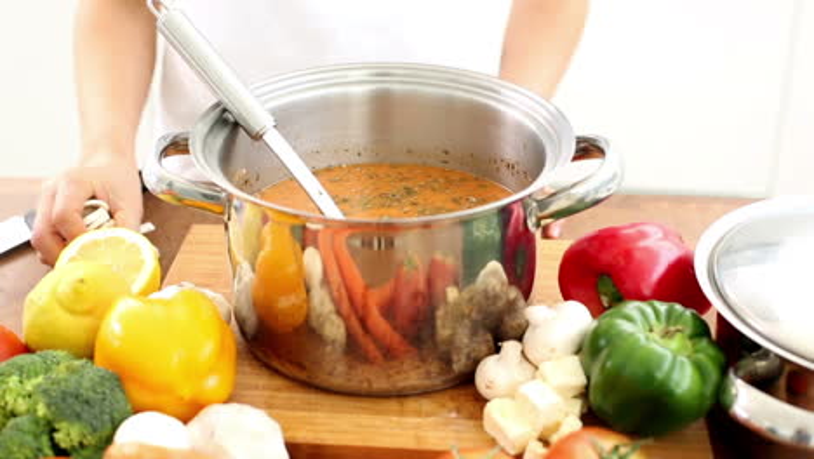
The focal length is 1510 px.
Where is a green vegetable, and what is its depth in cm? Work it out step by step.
Position in the image: (651, 367)
Endpoints: (581, 359), (720, 376)
Size in the image = sqrt((720 - 581)^2 + (376 - 359)^2) = 140 px
Physical size: about 8.6 cm
Depth = focal length * physical size / size in the image = 1510 * 8.6 / 140 = 92.8 cm
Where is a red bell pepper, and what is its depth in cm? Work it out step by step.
Position in the image: (630, 268)
Endpoints: (560, 266), (694, 270)
Size in the image = sqrt((694 - 560)^2 + (270 - 266)^2) = 134 px
Physical size: about 9.2 cm
Depth = focal length * physical size / size in the image = 1510 * 9.2 / 134 = 103.7 cm
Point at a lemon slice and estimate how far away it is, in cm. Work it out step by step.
Position in the image: (119, 256)
Endpoints: (72, 240), (160, 272)
Size in the image = sqrt((160 - 72)^2 + (272 - 240)^2) = 94 px
Physical size: about 6.7 cm
Depth = focal length * physical size / size in the image = 1510 * 6.7 / 94 = 107.6 cm
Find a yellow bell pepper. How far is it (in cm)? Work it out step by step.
Position in the image: (169, 352)
Endpoints: (101, 324), (233, 379)
Size in the image = sqrt((233 - 101)^2 + (379 - 324)^2) = 143 px
Physical size: about 9.0 cm
Depth = focal length * physical size / size in the image = 1510 * 9.0 / 143 = 95.0 cm
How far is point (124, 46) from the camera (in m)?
1.372
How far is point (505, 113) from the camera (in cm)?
104.6
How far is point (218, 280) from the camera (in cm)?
114.0
